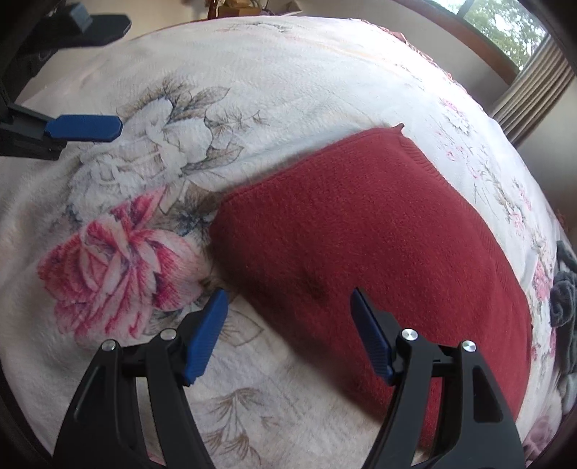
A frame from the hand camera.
the red knit near x=379, y=245 depth value:
15.6 centimeters.
depth reading for the floral blanket near x=271, y=72:
24.5 centimeters.
the spot at x=274, y=191 distance to camera:
15.9 centimeters.
the spot at x=389, y=147 camera depth:
22.3 centimeters.
dist the red knit near x=379, y=245 to the floral blanket near x=271, y=72:
26.9 centimeters.
camera depth of the spot at x=359, y=354:
12.8 centimeters.
